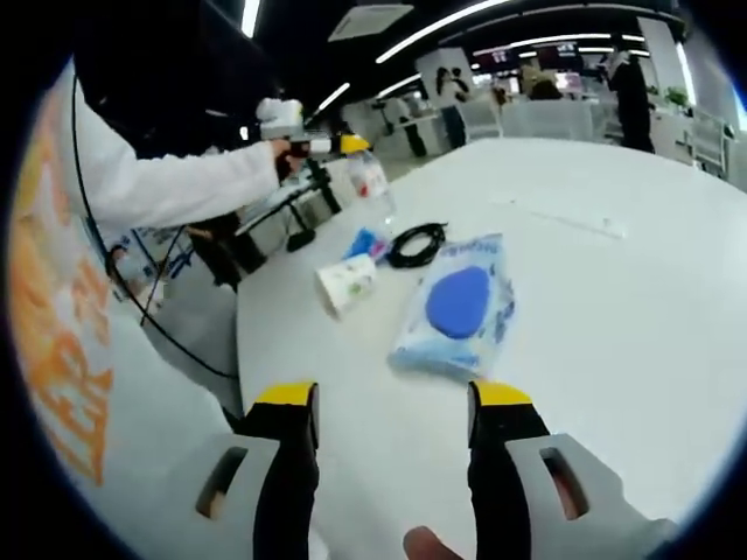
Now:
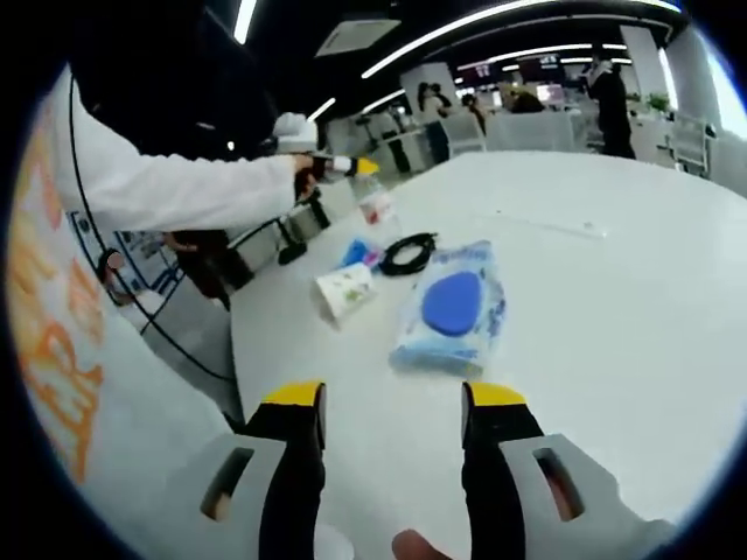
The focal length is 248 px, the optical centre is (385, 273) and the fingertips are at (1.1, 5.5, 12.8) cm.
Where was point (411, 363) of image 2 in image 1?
[411, 364]
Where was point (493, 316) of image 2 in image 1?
[500, 320]
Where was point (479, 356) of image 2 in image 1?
[481, 361]
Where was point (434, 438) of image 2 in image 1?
[440, 436]
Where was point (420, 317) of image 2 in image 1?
[424, 316]
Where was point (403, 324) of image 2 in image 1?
[406, 322]
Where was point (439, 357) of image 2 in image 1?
[441, 361]
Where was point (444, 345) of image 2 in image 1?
[446, 348]
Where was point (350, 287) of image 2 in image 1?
[353, 280]
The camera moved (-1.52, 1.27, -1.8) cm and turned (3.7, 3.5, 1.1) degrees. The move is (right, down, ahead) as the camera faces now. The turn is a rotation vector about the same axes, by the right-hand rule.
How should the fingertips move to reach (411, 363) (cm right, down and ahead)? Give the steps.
Same point in image 1: (411, 364)
Lens distortion: small
Corrected for the turn = (411, 364) rotated by (-3.7, -3.5, -1.1) degrees = (398, 382)
Shift in y = 382 − 363 = 19 px
Pixels from centre = 382 − 273 = 109 px
Depth = (focal length × move down − pixels from centre × move ahead) ÷ shift = (248 × 1.27 − 109 × (-1.8)) ÷ 19 = (314.96 − (-196.2)) ÷ 19 = 511.16 ÷ 19 = 26.9 cm
Right of the camera ≈ 2.9 cm
Down from the camera ≈ 10.3 cm
From the fingertips = (right, down, depth) − fingertips = (2.9, 10.3, 26.9) − (1.1, 5.5, 12.8) = (1.8, 4.8, 14.1) cm
Between the fingers? no
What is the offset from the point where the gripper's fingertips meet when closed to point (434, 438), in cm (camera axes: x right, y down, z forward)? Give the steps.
Same point in image 1: (440, 436)
Lens distortion: too large to triangulate
Estimated depth ≈ 18.5 cm
Right of the camera ≈ 4.4 cm
Down from the camera ≈ 14.9 cm
From the fingertips = (right, down, depth) − fingertips = (4.4, 14.9, 18.5) − (1.1, 5.5, 12.8) = (3.3, 9.4, 5.7) cm
Between the fingers? no
